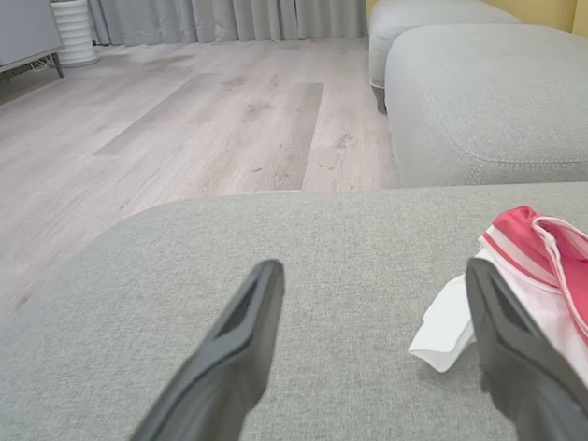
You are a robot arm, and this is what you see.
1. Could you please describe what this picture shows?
A gripper's two dark fingers reach over a grey fabric surface with a red and white cloth item on it, in a room with pale wood-look flooring, grey upholstered furniture and curtains.
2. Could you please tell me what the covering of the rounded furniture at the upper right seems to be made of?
Grey woven fabric
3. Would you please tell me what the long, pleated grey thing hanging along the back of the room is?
It is a curtain.
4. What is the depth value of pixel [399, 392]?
~21 centimetres
